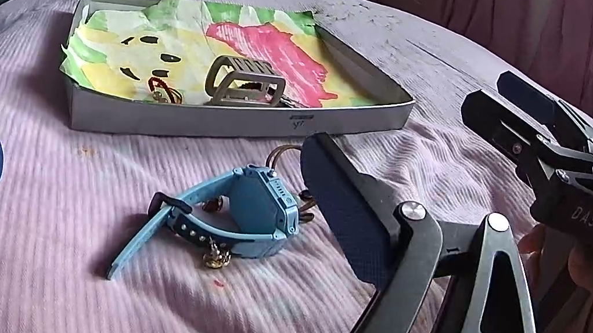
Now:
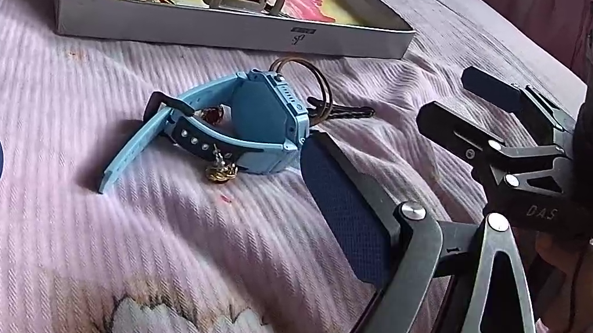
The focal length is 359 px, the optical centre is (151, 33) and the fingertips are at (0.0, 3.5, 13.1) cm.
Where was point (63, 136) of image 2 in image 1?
[77, 230]
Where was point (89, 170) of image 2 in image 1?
[99, 261]
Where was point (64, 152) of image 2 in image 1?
[77, 246]
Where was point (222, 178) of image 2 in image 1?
[216, 265]
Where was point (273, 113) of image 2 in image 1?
[265, 206]
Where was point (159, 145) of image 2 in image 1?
[161, 236]
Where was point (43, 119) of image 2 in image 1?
[59, 216]
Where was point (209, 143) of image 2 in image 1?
[206, 235]
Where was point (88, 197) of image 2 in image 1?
[98, 283]
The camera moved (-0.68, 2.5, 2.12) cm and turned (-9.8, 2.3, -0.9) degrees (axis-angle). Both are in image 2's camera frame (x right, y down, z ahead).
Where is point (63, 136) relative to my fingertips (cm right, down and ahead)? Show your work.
Match in image 1: (77, 230)
Lens distortion: too large to triangulate
Estimated depth ~ 14.4 cm
Right of the camera ~ -3.7 cm
Down from the camera ~ 4.3 cm
From the fingertips = (right, down, depth) - fingertips = (-3.7, 4.3, 14.4) - (0.0, 3.5, 13.1) = (-3.7, 0.8, 1.3) cm
Would the fingertips close on that exact spot? maybe
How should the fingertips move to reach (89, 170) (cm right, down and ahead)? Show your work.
Match in image 1: (99, 261)
Lens distortion: too large to triangulate
Estimated depth ~ 13.3 cm
Right of the camera ~ -2.5 cm
Down from the camera ~ 5.4 cm
From the fingertips = (right, down, depth) - fingertips = (-2.5, 5.4, 13.3) - (0.0, 3.5, 13.1) = (-2.5, 1.9, 0.2) cm
Would the fingertips close on that exact spot? no
